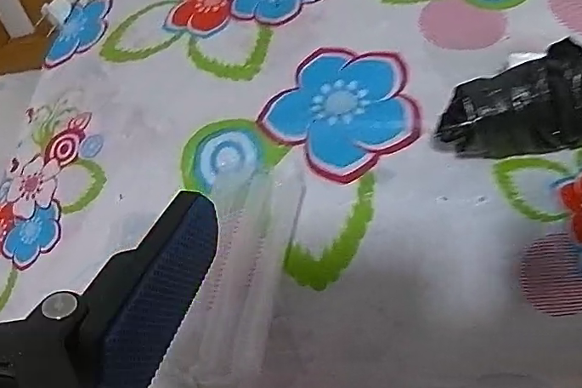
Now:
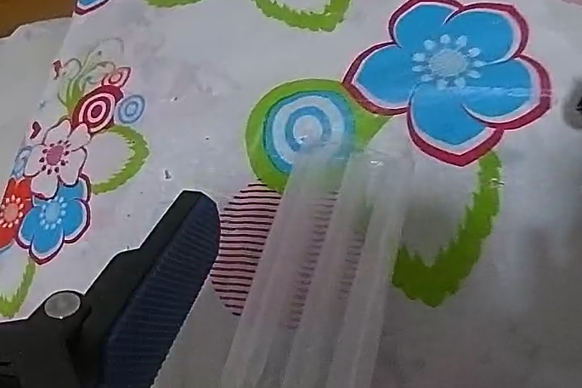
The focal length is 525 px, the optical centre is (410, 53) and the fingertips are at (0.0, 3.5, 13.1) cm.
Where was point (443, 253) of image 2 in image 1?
[327, 251]
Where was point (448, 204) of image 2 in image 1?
[333, 213]
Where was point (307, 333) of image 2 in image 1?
[218, 312]
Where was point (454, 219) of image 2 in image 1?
[337, 224]
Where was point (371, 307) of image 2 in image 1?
[267, 292]
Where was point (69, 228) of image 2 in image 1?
[44, 242]
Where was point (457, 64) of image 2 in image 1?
[347, 103]
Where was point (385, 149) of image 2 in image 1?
[285, 172]
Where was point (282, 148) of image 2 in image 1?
[207, 173]
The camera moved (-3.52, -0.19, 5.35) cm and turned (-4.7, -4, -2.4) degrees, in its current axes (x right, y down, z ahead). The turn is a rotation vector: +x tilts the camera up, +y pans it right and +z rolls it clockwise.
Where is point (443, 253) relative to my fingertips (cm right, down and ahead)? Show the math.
In image 1: (327, 251)
Lens distortion: too large to triangulate
Depth by eye ≈ 17.1 cm
Right of the camera ≈ 1.1 cm
Down from the camera ≈ 6.9 cm
Offset = (right, down, depth) - fingertips = (1.1, 6.9, 17.1) - (0.0, 3.5, 13.1) = (1.1, 3.4, 4.0) cm
If I closed now, would that point be between the fingertips? no
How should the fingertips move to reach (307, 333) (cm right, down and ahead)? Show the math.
In image 1: (218, 312)
Lens distortion: too large to triangulate
Depth by eye ≈ 15.2 cm
Right of the camera ≈ -3.3 cm
Down from the camera ≈ 9.1 cm
Offset = (right, down, depth) - fingertips = (-3.3, 9.1, 15.2) - (0.0, 3.5, 13.1) = (-3.3, 5.6, 2.1) cm
If I closed now, would that point be between the fingertips? no
